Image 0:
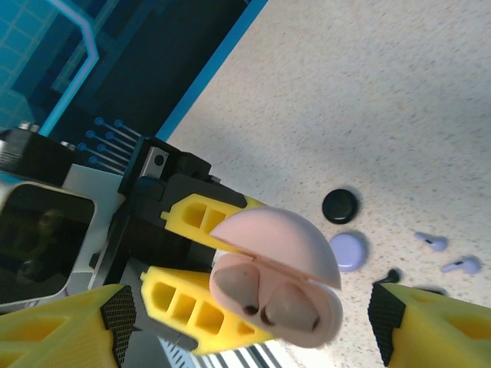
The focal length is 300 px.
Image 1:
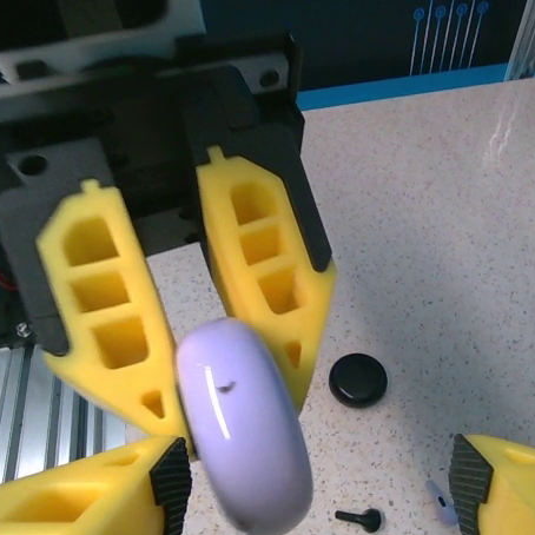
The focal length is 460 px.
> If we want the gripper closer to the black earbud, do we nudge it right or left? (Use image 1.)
right
